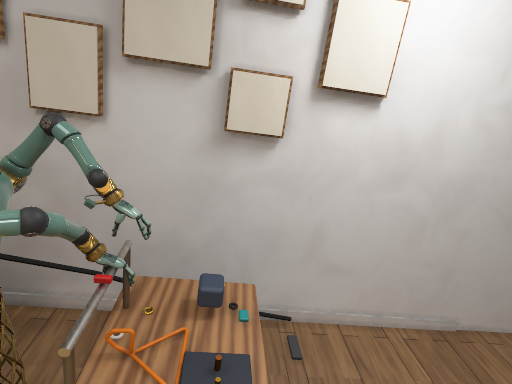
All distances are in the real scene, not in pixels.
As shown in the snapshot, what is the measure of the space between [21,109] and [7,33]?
395 mm

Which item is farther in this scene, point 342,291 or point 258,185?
point 342,291

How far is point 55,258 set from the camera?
87.46 inches

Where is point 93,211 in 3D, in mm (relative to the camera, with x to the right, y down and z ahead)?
(-1041, 125, 2137)

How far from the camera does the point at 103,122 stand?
196.4 cm

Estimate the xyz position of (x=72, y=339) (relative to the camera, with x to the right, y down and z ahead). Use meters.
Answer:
(-0.421, 0.339, 0.766)

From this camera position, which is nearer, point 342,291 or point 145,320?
point 145,320

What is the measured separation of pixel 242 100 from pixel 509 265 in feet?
7.795

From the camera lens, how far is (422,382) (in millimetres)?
2152

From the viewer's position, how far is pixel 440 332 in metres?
2.657

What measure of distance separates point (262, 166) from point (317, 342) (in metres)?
1.308

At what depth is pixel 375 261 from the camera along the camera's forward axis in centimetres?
243.8

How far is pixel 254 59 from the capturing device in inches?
75.57

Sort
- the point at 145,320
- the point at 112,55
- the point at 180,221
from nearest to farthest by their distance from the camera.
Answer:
the point at 145,320 < the point at 112,55 < the point at 180,221

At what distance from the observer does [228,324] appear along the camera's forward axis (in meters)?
1.287

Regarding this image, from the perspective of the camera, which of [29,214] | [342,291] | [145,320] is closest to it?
[29,214]

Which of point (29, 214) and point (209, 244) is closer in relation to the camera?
point (29, 214)

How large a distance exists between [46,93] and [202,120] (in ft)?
2.792

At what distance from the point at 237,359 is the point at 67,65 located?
66.94 inches

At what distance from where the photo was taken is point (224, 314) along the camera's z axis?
4.388 ft

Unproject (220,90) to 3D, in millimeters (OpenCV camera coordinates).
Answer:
(-209, -596, 1960)

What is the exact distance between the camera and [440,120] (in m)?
2.130

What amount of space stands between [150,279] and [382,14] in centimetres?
183.0
